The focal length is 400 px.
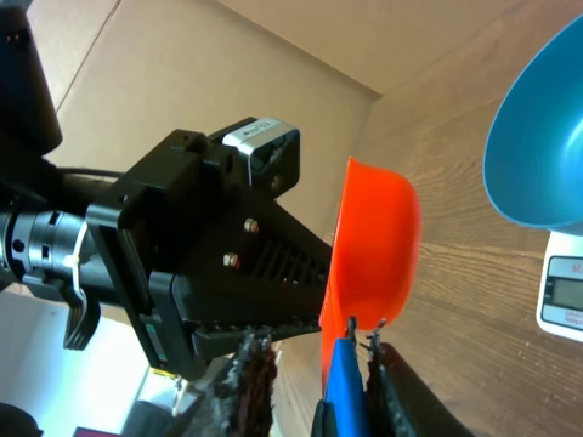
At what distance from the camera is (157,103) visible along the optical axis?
94.1 cm

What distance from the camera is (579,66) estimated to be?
0.29 m

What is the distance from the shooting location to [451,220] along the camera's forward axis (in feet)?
1.66

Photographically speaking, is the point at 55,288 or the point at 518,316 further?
the point at 518,316

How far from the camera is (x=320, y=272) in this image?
0.557 feet

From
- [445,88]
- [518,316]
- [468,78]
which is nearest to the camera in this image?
[518,316]

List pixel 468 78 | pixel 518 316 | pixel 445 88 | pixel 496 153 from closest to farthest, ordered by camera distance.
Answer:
pixel 496 153, pixel 518 316, pixel 468 78, pixel 445 88

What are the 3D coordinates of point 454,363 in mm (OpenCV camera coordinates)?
(174, 154, 405)

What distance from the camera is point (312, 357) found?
774 millimetres

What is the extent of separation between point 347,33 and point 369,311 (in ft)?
2.53

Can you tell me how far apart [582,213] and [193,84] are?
861 millimetres

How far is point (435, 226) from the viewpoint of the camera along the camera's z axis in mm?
537

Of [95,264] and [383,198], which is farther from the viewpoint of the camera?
[95,264]

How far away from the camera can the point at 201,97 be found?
3.125 feet

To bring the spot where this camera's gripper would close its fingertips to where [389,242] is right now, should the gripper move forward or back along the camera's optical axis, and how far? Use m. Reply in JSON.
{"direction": "forward", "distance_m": 0.025}

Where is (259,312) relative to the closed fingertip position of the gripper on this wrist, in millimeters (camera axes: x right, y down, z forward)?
(-20, 2, 59)

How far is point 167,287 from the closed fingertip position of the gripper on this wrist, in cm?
7.4

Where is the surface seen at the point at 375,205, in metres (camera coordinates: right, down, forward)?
(0.026, -0.004, 0.121)

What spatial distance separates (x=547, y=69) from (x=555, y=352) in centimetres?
23.0

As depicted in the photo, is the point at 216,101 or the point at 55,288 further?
the point at 216,101

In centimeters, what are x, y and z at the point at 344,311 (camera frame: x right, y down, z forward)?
(1.6, 2.8, 11.8)

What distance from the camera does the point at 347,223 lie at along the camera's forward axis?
0.388 ft

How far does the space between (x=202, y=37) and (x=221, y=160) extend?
886 mm

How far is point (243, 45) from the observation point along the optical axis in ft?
3.12

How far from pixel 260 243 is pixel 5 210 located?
0.350 ft

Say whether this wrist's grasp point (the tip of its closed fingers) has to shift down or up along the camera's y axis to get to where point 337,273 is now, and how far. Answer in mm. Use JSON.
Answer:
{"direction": "up", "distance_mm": 18}

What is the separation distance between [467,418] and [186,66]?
89.4cm
